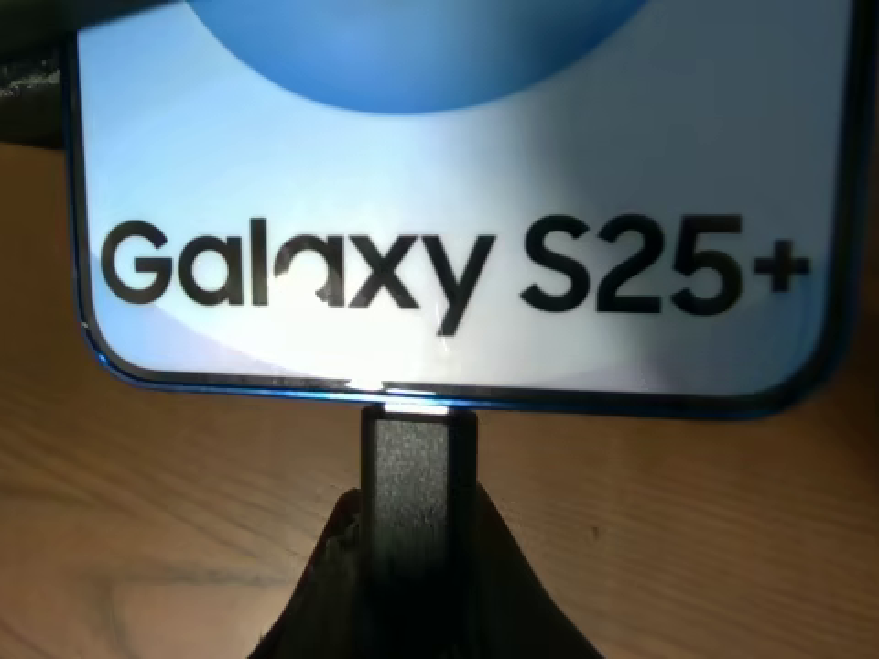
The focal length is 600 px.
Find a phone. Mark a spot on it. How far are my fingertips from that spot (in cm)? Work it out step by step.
Where the fingertips would meet: pixel (395, 545), depth ≈ 9.5 cm
Phone: pixel (442, 202), depth ≈ 6.1 cm
Forward = object depth − fingertip depth = 6.1 − 9.5 = -3.4 cm
Right of the fingertips ≈ 0.5 cm
Down from the fingertips ≈ -4.8 cm
Total distance = √(forward² + right² + down²) = √((-3.4)² + 0.5² + (-4.8)²) = 5.9 cm
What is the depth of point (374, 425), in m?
0.067
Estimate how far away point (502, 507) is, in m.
0.263
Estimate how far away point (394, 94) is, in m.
0.060
